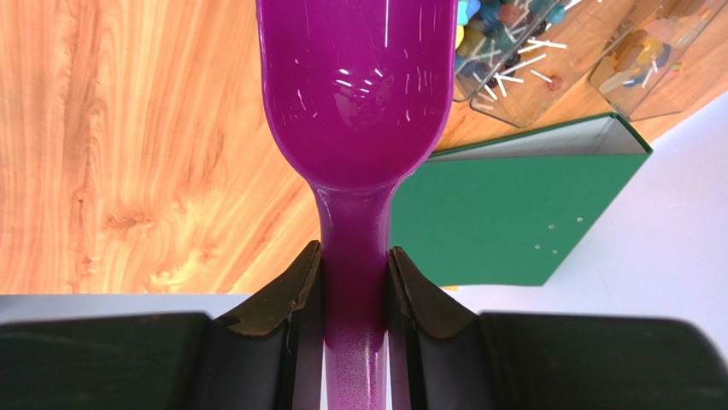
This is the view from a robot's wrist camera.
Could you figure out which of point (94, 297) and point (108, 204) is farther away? Point (94, 297).
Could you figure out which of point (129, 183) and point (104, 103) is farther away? Point (129, 183).
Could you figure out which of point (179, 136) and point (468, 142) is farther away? Point (468, 142).
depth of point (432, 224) 18.8 inches.
